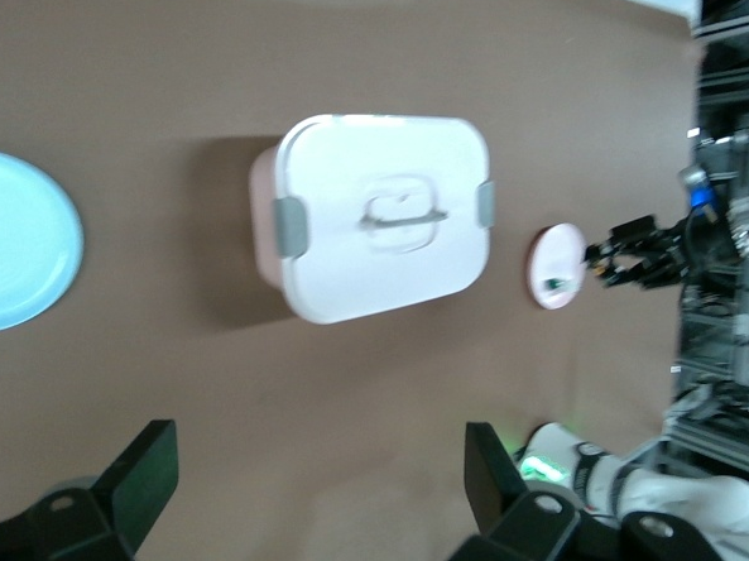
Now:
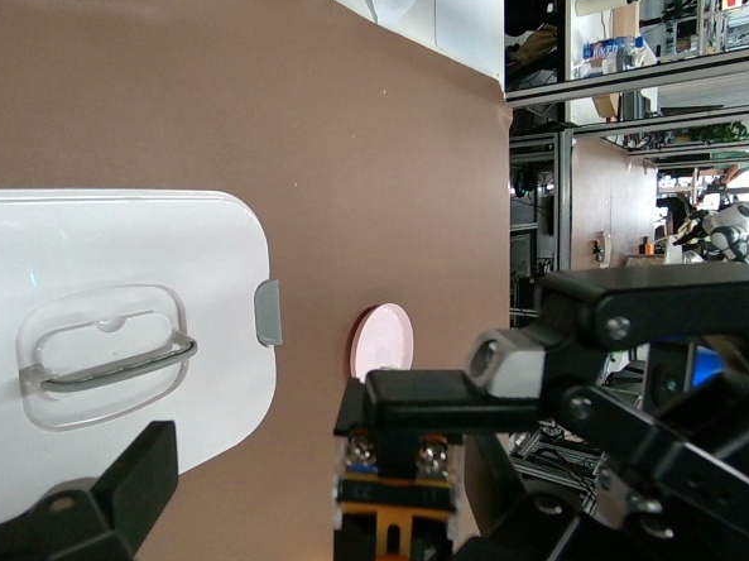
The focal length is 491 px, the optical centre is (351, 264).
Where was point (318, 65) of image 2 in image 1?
[514, 23]
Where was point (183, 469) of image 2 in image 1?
[431, 296]
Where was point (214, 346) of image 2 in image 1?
[451, 221]
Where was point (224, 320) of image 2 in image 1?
[458, 205]
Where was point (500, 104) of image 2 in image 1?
[688, 41]
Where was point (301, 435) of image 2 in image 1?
[488, 319]
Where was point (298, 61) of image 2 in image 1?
[499, 22]
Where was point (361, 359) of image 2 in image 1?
[538, 268]
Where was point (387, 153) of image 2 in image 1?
[568, 95]
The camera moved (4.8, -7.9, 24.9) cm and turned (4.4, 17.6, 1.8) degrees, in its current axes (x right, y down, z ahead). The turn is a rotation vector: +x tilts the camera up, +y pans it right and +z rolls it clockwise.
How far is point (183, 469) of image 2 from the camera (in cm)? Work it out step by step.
Match in image 1: (431, 296)
Lens distortion: small
Corrected for the turn = (431, 296) rotated by (-4.4, -17.6, -1.8) degrees = (281, 334)
Disparity in y = 334 - 469 = -135 px
Pixels from centre = 334 - 264 = 70 px
Depth = (focal length * move down - pixels from centre * move ahead) / disparity = (491 * (-7.9) - 70 * 24.9) / (-135) = (-3878.9 - 1743) / (-135) = -5621.9 / (-135) = 41.6 cm
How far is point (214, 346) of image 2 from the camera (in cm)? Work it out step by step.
Match in image 1: (451, 221)
Lens distortion: small
Corrected for the turn = (451, 221) rotated by (-4.4, -17.6, -1.8) degrees = (298, 259)
Disparity in y = 259 - 346 = -87 px
Pixels from centre = 259 - 264 = -5 px
Depth = (focal length * move down - pixels from centre * move ahead) / disparity = (491 * (-7.9) - (-5) * 24.9) / (-87) = (-3878.9 - (-124.5)) / (-87) = -3754.4 / (-87) = 43.2 cm
